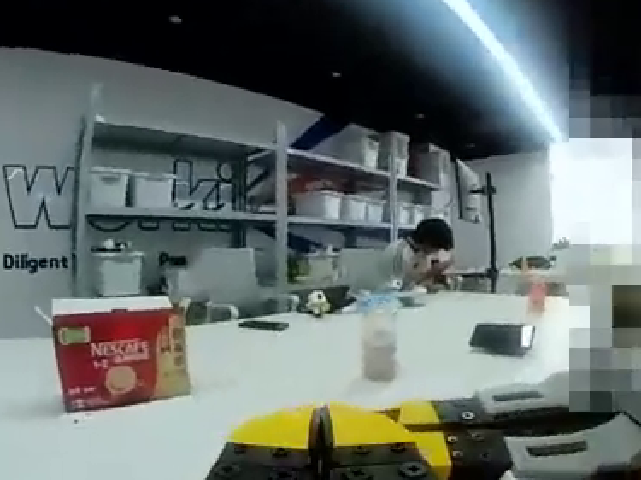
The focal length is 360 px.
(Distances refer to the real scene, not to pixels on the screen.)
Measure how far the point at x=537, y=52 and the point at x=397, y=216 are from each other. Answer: Around 2261 millimetres
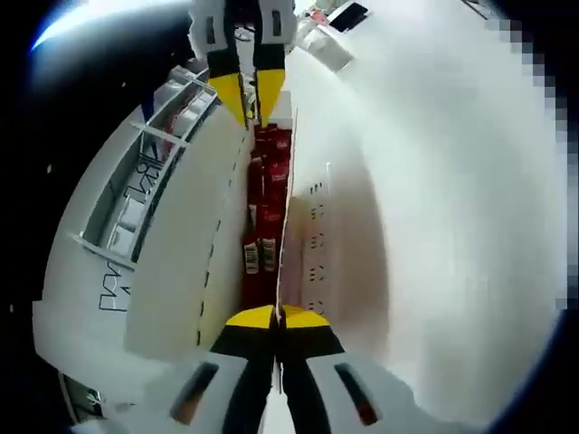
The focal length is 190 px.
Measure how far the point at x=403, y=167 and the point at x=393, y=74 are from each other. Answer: Around 192 millimetres
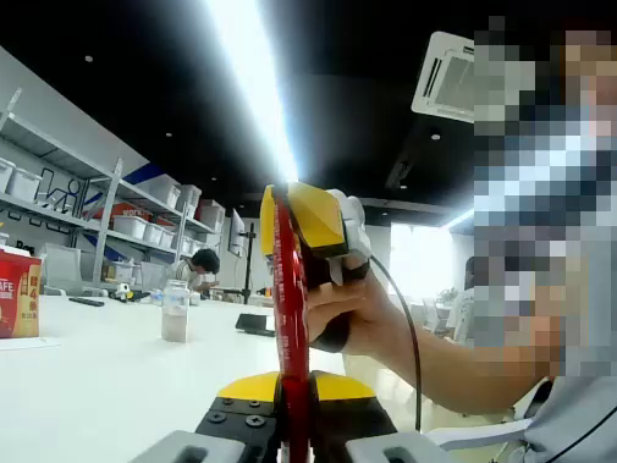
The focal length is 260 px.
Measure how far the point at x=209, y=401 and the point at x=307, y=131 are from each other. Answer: Around 3030 millimetres
